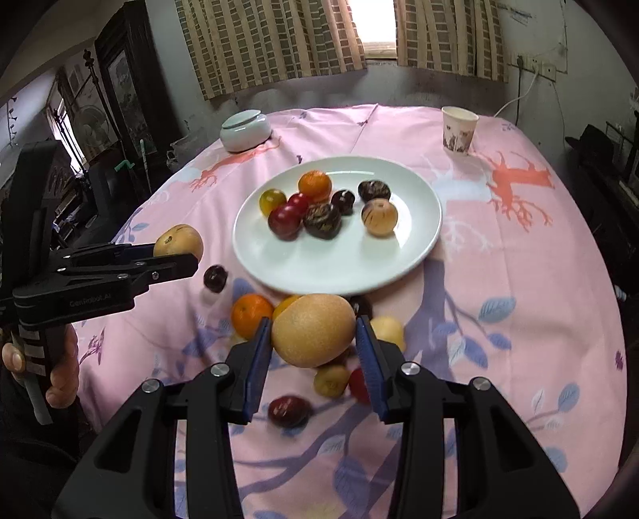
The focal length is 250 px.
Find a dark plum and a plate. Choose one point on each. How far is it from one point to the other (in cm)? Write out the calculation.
Dark plum: at (216, 278), depth ≈ 27.1 cm
Plate: at (340, 276), depth ≈ 25.2 cm
Gap in the image plane ≈ 14.2 cm
Depth gap = 27.1 − 25.2 = 1.9 cm
Total distance = √(gap in the image plane² + depth gap²) = √(14.2² + 1.9²) = 14.3 cm
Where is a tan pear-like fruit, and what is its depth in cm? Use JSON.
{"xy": [314, 331], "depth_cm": 10.2}
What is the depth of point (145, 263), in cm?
13.2
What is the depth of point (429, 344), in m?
0.19
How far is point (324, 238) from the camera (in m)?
0.29
